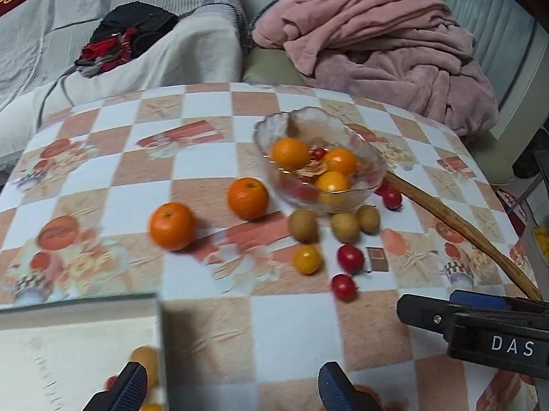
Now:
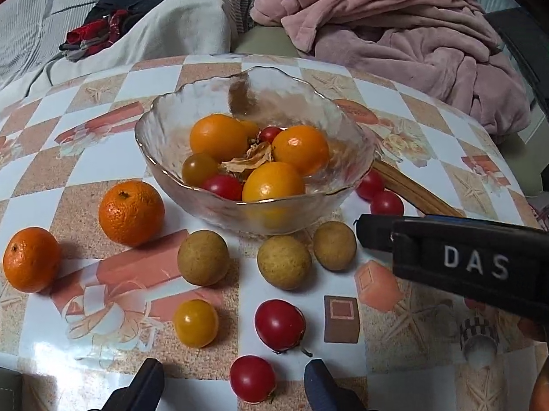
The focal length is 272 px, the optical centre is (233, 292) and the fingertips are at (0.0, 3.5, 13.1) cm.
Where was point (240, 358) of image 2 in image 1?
[336, 276]
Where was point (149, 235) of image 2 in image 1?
[262, 212]
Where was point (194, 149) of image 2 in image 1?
[276, 161]
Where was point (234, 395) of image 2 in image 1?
[333, 300]
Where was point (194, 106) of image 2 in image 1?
[271, 131]
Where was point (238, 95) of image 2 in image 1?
[293, 124]
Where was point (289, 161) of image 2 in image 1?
[339, 171]
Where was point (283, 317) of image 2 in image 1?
[354, 253]
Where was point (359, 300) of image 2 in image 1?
[384, 249]
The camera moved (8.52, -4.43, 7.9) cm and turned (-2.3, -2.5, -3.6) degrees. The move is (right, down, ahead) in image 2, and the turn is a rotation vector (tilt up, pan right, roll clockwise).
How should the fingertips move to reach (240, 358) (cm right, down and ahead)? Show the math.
In image 1: (336, 276)
Lens distortion: too large to triangulate
Depth ≈ 11.3 cm
Right of the camera = (x - centre x) · depth / focal length = (240 - 233) · 11.3 / 272 = 0.3 cm
Down from the camera = (y - centre y) · depth / focal length = (358 - 292) · 11.3 / 272 = 2.7 cm
Offset = (right, down, depth) - fingertips = (0.3, 2.7, 11.3) - (0.0, 3.5, 13.1) = (0.3, -0.8, -1.8) cm
Between the fingers? maybe
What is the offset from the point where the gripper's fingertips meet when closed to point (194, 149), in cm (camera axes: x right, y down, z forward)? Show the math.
In image 1: (276, 161)
Lens distortion: too large to triangulate
Depth ≈ 14.9 cm
Right of the camera ≈ -2.3 cm
Down from the camera ≈ -8.8 cm
Offset = (right, down, depth) - fingertips = (-2.3, -8.8, 14.9) - (0.0, 3.5, 13.1) = (-2.3, -12.3, 1.8) cm
Between the fingers? no
